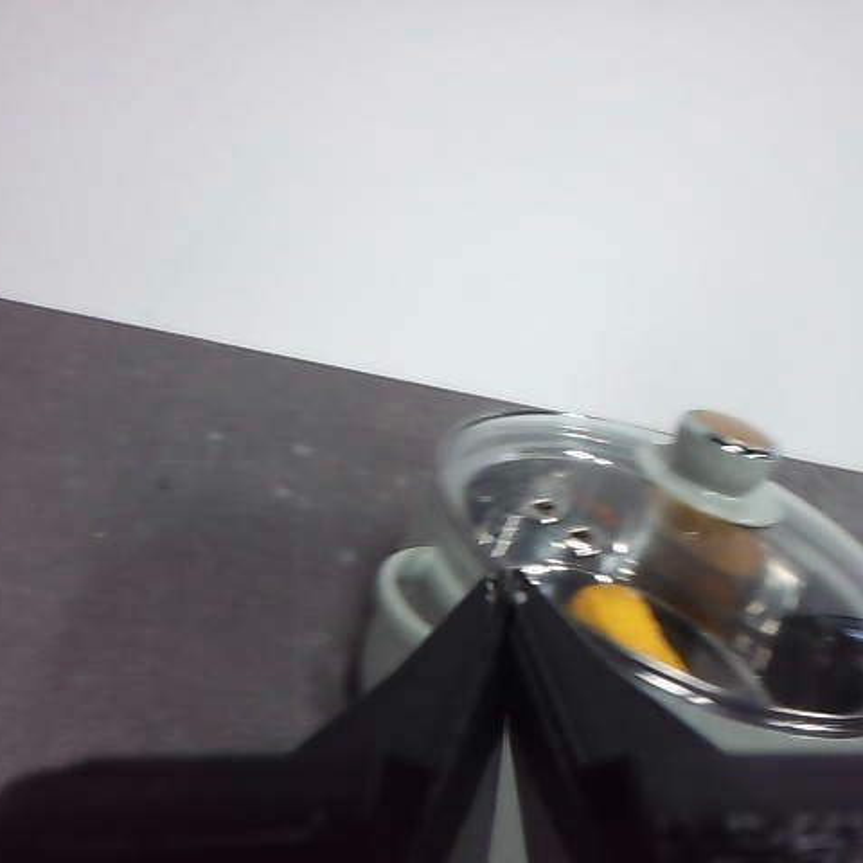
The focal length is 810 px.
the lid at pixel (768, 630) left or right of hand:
right
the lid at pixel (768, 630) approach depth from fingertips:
26.6 cm
